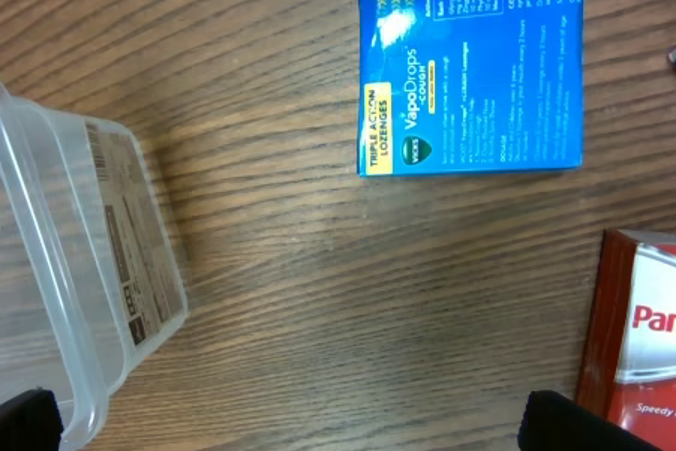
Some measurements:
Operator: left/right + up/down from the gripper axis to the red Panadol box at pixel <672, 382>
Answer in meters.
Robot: The in-plane displacement from the gripper axis to the red Panadol box at pixel <672, 382> amounts to 0.142 meters right and 0.049 meters down.
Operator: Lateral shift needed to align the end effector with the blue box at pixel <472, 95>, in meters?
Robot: For the blue box at pixel <472, 95>: 0.069 meters right.
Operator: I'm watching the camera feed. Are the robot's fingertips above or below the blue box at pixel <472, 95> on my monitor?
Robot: In the photo, the robot's fingertips are below the blue box at pixel <472, 95>.
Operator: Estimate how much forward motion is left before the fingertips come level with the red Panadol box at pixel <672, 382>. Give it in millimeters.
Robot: Around 68 millimeters forward.
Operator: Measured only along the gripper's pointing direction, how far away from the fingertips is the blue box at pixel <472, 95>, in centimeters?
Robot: About 11.2 centimeters along the axis.
